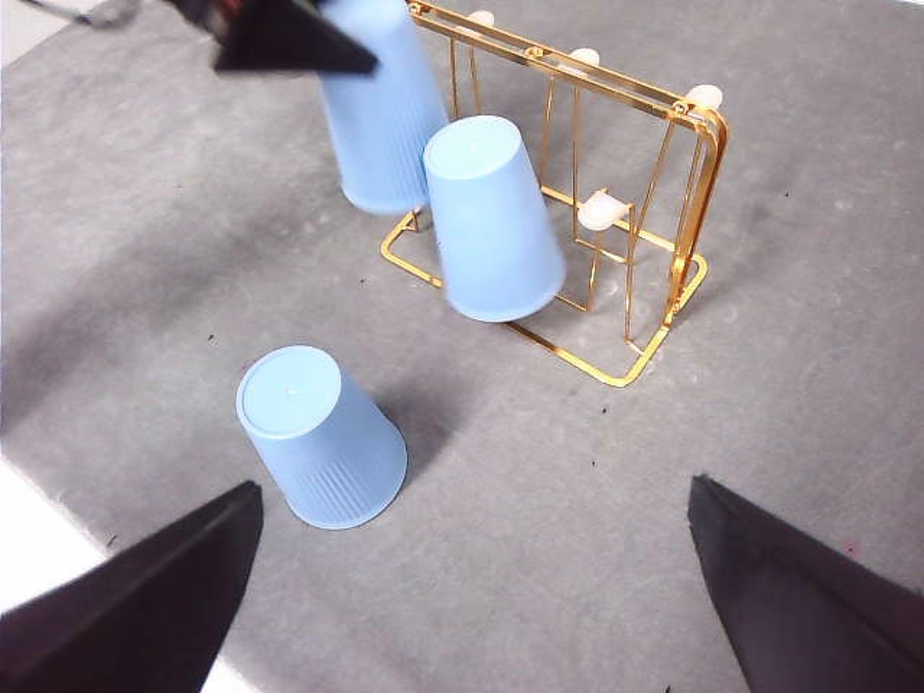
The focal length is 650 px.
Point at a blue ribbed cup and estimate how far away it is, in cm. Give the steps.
Position in the image: (332, 451)
Endpoints: (268, 467), (373, 404)
Size in pixels = √((373 - 268)² + (467 - 404)²) = 122 px
True size ≈ 6.6 cm
Distance from the camera = focal length × true size / size in pixels = 650 × 6.6 / 122 = 35.2 cm
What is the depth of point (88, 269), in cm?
55.2
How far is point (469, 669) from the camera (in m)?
0.36
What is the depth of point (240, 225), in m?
0.56
